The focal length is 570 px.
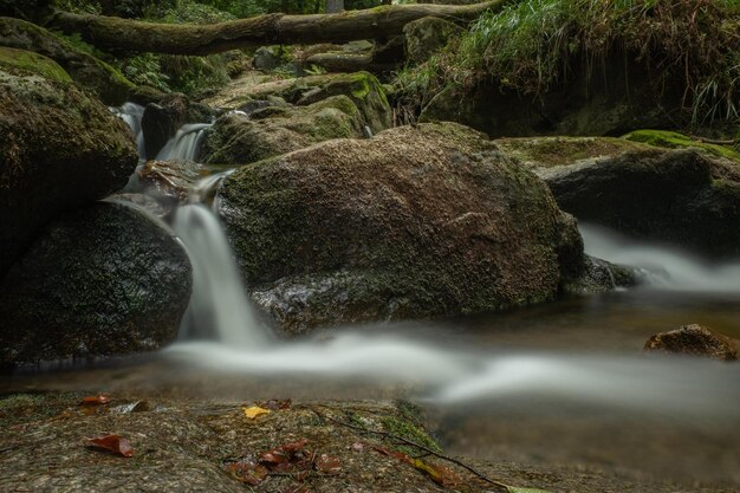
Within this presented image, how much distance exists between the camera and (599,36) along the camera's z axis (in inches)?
272

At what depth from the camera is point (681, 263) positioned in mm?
5836

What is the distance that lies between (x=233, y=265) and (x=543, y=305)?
8.04ft

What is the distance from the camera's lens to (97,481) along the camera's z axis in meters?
1.16

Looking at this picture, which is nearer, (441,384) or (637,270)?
(441,384)

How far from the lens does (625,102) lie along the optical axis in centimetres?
720

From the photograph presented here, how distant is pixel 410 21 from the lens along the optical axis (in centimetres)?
1045

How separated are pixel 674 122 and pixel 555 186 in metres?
2.51

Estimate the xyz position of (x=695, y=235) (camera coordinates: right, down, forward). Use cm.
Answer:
(342, -11, 593)

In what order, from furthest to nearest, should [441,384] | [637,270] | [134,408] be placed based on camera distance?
[637,270], [441,384], [134,408]

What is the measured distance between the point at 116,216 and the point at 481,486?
9.41 feet

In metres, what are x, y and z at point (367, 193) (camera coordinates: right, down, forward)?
(-0.02, -0.39, 4.16)

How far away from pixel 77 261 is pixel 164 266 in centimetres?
49

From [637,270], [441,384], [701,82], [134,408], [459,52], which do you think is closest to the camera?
[134,408]

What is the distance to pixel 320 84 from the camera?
32.4ft

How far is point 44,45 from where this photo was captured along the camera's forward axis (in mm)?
7660

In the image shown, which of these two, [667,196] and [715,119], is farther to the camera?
[715,119]

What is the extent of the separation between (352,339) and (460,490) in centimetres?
218

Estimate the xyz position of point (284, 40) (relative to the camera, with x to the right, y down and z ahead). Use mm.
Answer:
(-1468, -3524, 9688)

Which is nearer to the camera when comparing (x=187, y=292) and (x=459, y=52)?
(x=187, y=292)

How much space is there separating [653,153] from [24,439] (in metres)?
5.81

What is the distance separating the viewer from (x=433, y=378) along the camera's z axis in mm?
2936

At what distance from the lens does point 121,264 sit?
11.2 ft
